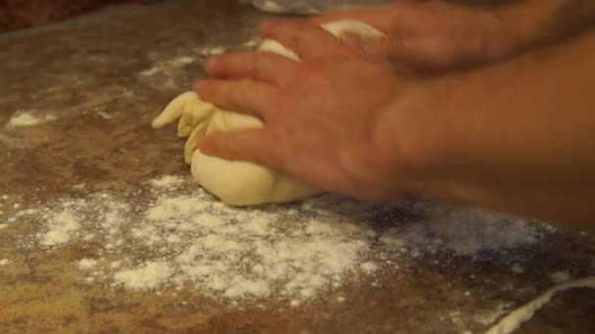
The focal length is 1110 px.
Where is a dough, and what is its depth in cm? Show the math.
Pixel: (224, 121)
Endpoints: (201, 184), (347, 20)
Size in the image = sqrt((347 - 201)**2 + (184 - 20)**2) = 220 px
Actual size ~ 18.5 cm
Distance = focal length * actual size / size in the image = 1110 * 18.5 / 220 = 93.3 cm
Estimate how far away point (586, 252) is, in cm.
86.6
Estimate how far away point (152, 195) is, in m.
0.951
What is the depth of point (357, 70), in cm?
84.8
